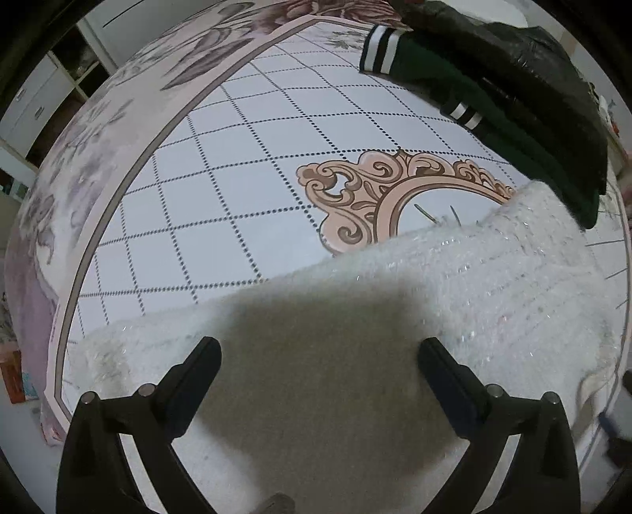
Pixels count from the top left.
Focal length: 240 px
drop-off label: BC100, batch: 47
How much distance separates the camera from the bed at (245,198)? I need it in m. 0.200 m
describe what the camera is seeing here A black two-fingered gripper is over a fuzzy off-white cloth on a patterned, bed-like surface, with dark clothing at the upper right and drawers in the background.
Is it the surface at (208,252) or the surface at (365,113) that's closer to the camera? the surface at (208,252)
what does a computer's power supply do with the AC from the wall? It converts it to the lower-voltage DC that the components run on.
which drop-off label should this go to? BC100
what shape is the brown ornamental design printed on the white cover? It's a curved, arch-like frame with scrolling, leafy curls.
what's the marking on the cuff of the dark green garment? black and white stripes
